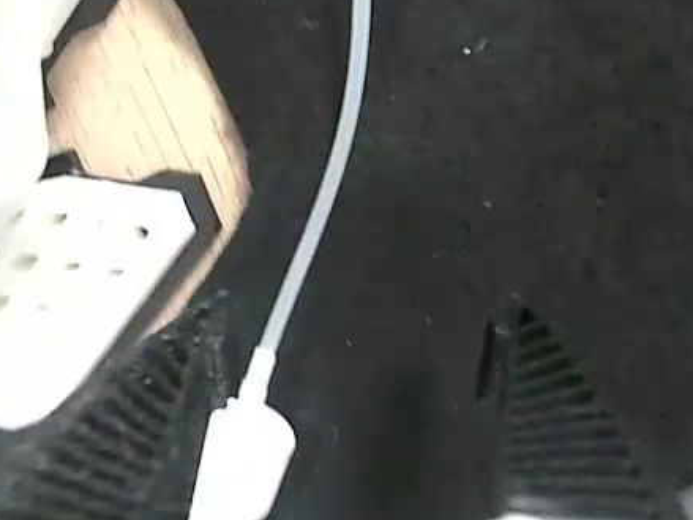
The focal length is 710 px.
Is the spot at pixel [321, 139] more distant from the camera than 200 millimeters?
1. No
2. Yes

1

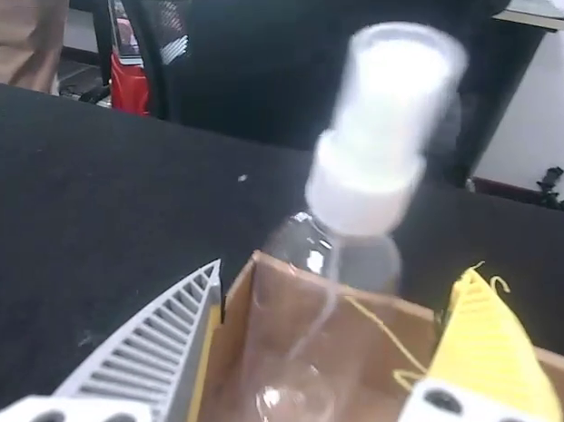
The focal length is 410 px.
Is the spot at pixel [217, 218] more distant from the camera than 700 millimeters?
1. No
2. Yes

1

